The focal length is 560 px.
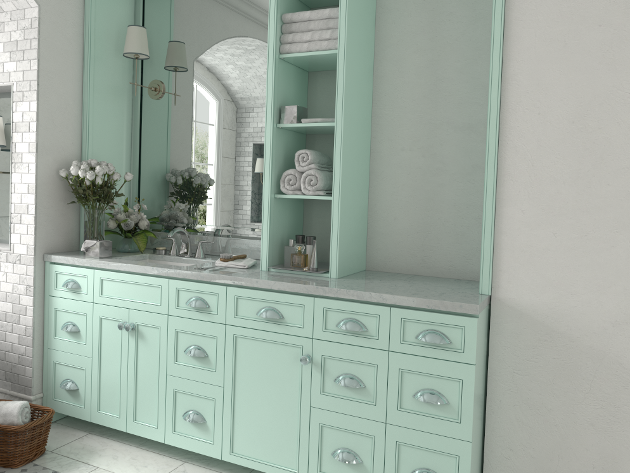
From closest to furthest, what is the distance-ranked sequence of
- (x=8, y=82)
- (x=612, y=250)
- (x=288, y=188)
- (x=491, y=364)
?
1. (x=612, y=250)
2. (x=491, y=364)
3. (x=288, y=188)
4. (x=8, y=82)

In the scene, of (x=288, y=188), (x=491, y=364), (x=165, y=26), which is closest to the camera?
(x=491, y=364)

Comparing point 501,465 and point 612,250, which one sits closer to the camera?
point 612,250

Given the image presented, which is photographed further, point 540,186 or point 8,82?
point 8,82

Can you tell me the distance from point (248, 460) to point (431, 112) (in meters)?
2.22

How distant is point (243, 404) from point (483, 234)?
157cm

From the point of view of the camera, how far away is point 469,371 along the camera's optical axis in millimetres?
2553

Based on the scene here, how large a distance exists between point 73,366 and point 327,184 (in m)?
2.03

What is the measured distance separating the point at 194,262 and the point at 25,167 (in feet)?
4.16

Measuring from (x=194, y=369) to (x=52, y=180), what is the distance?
1.64 m

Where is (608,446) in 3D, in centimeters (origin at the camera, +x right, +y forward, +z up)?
(133, 260, -95)

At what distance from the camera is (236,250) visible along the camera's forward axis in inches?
154

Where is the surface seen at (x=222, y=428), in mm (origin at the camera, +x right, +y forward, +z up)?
(-513, 3172, -1065)

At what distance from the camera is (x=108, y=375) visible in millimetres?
3533

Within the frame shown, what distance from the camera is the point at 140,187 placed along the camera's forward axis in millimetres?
4273

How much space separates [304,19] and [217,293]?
1.64m

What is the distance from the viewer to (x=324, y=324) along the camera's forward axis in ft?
9.37

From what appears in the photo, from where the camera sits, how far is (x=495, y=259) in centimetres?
277

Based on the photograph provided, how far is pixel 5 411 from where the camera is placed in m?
3.21

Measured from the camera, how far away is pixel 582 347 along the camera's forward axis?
103 inches

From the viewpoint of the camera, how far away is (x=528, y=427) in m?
2.75

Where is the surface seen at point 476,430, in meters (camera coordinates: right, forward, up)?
(0.76, 2.68, -0.91)
